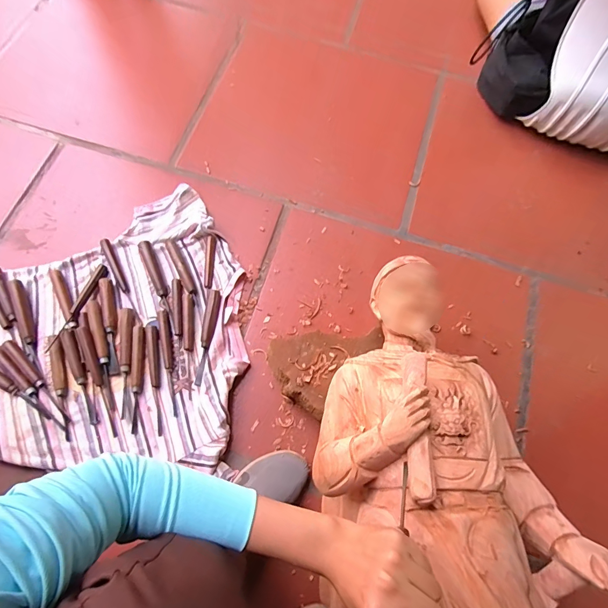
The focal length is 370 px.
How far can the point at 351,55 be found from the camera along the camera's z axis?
114.1cm

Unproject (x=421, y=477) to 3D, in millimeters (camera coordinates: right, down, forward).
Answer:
(109, 163, 347)

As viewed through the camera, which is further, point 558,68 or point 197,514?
point 558,68

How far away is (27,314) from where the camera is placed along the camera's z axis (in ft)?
2.194

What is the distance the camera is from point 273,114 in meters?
0.936

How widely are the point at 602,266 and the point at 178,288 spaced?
2.869 ft

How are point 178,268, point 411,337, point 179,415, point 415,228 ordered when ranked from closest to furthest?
1. point 411,337
2. point 179,415
3. point 178,268
4. point 415,228

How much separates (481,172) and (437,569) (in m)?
0.898

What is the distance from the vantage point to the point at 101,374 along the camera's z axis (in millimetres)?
621

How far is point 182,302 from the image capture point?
0.690 metres

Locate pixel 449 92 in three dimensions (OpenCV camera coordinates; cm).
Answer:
(37.3, -54.2, 105.7)

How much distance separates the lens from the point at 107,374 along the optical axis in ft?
2.048

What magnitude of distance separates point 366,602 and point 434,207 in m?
0.824

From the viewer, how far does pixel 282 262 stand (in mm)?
759

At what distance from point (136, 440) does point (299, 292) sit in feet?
1.285

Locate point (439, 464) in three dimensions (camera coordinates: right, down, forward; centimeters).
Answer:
(13.6, 16.4, 37.8)

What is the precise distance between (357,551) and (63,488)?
0.761 ft

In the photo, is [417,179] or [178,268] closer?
[178,268]

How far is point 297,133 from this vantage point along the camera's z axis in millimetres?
920

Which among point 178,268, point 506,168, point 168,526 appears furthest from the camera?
point 506,168

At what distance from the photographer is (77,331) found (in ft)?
2.086

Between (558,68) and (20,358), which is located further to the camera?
(558,68)

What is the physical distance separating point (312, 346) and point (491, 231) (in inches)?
21.60
